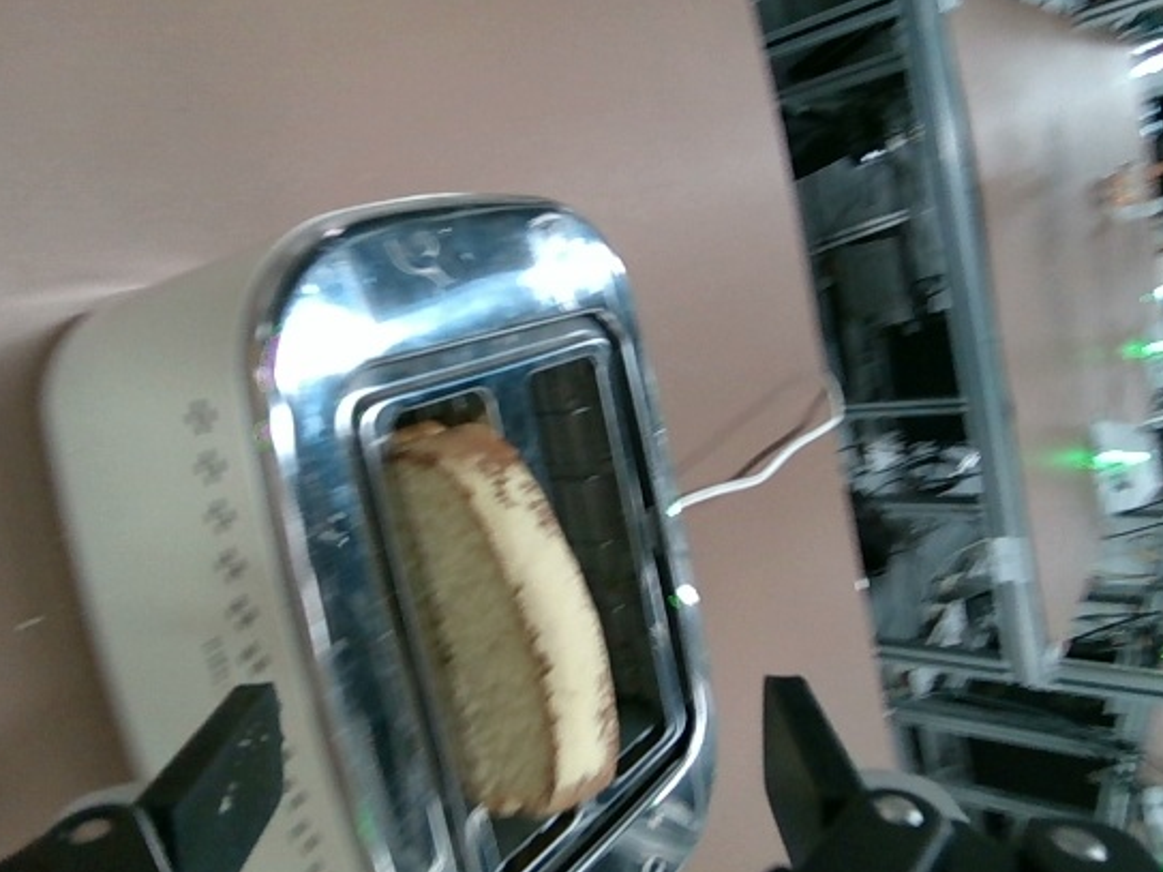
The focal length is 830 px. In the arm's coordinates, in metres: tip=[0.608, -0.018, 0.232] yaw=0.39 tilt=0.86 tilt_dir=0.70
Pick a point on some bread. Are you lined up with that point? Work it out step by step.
Bread: at (504, 605)
Where the gripper would land if lowered vertically: (357, 658)
Gap right in the picture ≈ 0.021 m
Gap up in the picture ≈ 0.013 m
Picture right, in the arm's axes = (cos(yaw), sin(yaw)) = (cos(0.39), sin(0.39)) = (0.925, 0.380)
Picture up, in the arm's axes = (-sin(yaw), cos(yaw)) = (-0.380, 0.925)
Move = gap right × picture right + gap up × picture up = 0.021 × (0.925, 0.380) + 0.013 × (-0.380, 0.925) = (0.014, 0.020) m
New position = tip + move = (0.608, -0.018) + (0.014, 0.020) = (0.622, 0.002) m
Distance to move = √(0.014² + 0.020²) = 0.024 m
Lined up (within 0.02 m)? 0.024 ≥ 0.02, so no
